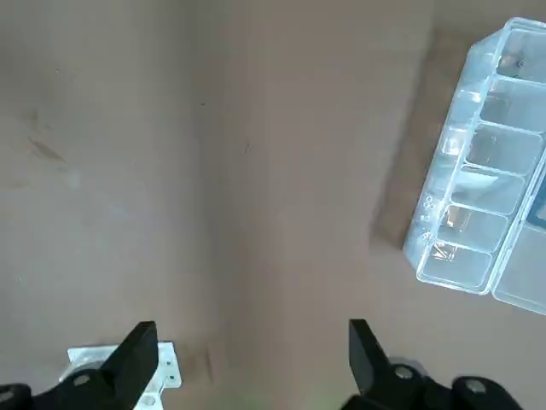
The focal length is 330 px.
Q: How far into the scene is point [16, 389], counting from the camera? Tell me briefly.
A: 0.093 metres from the camera.
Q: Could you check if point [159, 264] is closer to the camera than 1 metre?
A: yes
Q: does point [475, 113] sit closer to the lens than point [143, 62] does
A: yes
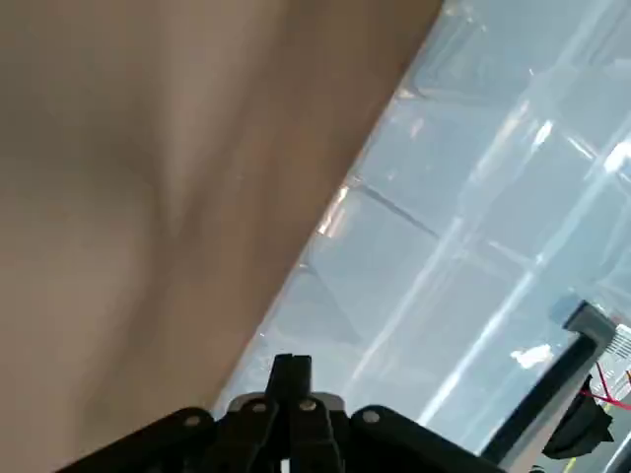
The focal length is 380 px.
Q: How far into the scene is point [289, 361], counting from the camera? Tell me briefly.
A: 0.143 metres from the camera.
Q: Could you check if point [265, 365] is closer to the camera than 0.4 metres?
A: yes
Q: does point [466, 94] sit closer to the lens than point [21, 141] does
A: no
